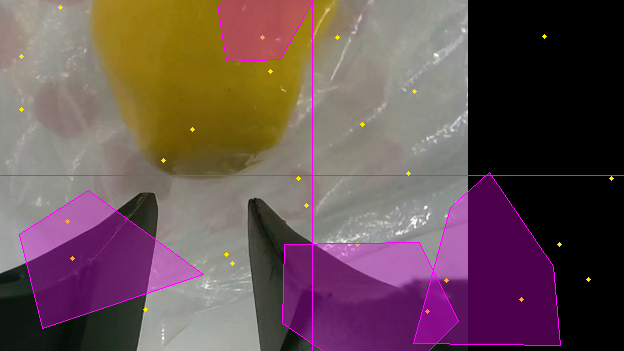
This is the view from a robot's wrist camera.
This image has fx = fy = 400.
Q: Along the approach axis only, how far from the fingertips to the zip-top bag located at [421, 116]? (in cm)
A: 6.0 cm
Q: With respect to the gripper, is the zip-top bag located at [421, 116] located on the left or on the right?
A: right
